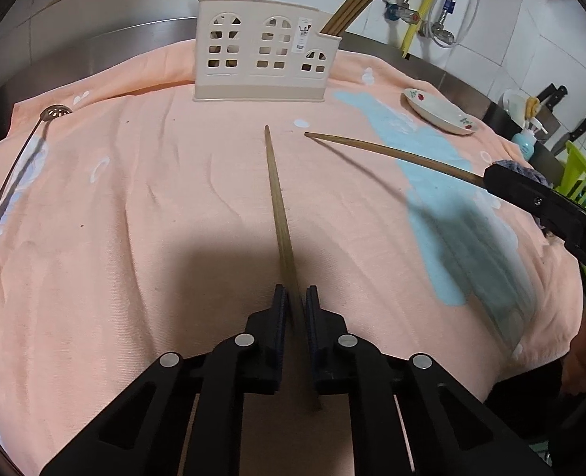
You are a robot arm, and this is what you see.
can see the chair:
False
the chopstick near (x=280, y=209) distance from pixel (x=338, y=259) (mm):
52
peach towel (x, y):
(x=136, y=233)
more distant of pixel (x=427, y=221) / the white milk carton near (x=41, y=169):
Not in frame
